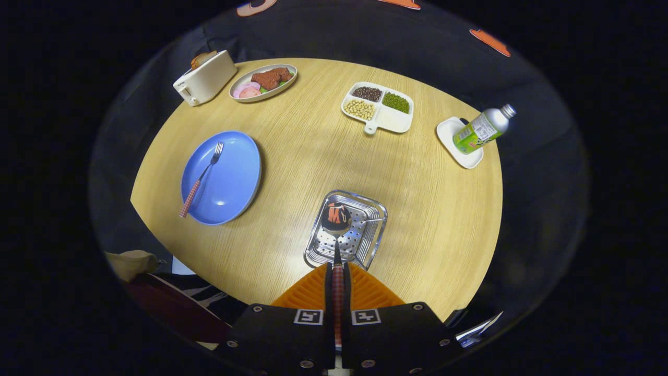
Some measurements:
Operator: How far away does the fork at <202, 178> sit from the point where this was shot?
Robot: Approximately 0.273 m
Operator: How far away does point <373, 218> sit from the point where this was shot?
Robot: Approximately 0.272 m
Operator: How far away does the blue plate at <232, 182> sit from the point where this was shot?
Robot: Approximately 0.276 m
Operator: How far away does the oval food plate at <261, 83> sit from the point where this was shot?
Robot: Approximately 0.321 m
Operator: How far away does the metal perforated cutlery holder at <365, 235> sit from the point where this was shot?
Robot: Approximately 0.264 m
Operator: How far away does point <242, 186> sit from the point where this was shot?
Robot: Approximately 0.274 m
